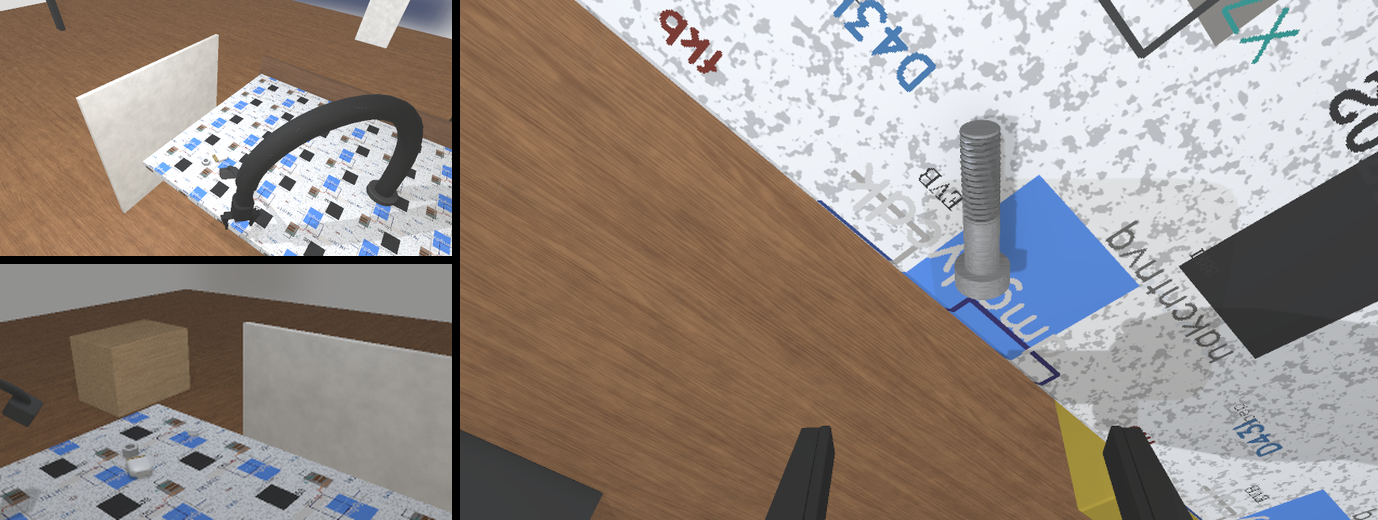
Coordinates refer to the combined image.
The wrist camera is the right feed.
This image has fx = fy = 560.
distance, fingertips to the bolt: 5 cm
